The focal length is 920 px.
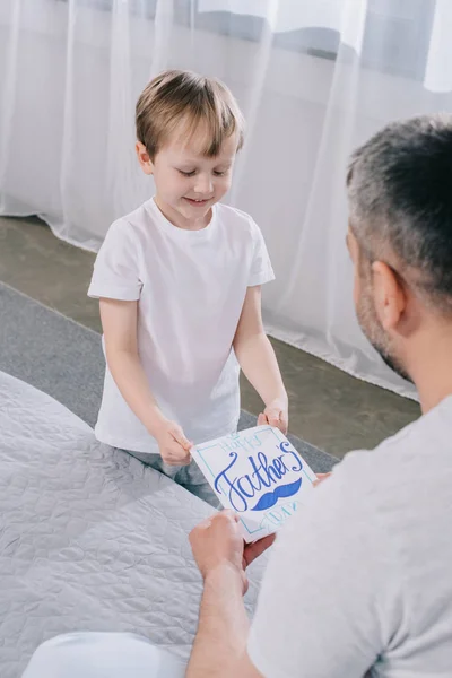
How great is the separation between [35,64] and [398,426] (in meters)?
2.04

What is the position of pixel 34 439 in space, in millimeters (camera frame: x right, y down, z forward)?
(-347, 181, 1659)

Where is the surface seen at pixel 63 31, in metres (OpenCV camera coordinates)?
(-0.61, -1.16, 3.45)

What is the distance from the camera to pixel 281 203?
291 centimetres

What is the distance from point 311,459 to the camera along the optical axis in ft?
7.82

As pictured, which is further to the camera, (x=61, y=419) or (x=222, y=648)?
(x=61, y=419)

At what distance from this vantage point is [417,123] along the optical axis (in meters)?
0.88

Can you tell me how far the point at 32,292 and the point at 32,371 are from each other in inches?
21.4

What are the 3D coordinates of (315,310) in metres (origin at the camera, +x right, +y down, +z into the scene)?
(0.29, -0.09, 2.92)

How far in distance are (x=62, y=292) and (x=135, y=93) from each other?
740 millimetres

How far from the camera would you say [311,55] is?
269 centimetres

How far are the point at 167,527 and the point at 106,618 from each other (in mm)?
227

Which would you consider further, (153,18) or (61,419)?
(153,18)

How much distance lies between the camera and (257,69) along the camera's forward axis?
279cm

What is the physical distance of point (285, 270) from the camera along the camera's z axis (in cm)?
297

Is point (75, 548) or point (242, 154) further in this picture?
point (242, 154)

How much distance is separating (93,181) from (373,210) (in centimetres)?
277

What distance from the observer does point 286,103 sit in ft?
9.14

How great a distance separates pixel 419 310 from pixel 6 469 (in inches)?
36.2

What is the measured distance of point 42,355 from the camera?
108 inches

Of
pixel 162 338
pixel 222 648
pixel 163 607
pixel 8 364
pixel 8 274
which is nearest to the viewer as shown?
pixel 222 648

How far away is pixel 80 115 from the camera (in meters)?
3.47

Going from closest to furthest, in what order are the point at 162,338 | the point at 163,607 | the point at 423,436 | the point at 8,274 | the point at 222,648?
the point at 423,436 → the point at 222,648 → the point at 163,607 → the point at 162,338 → the point at 8,274
